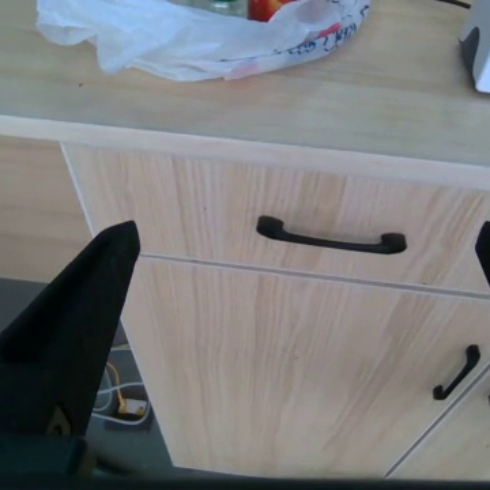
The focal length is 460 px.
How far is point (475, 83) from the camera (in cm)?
38.6
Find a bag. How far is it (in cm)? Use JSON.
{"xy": [192, 45], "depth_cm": 33.1}
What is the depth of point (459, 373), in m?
0.53
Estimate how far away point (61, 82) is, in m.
0.36
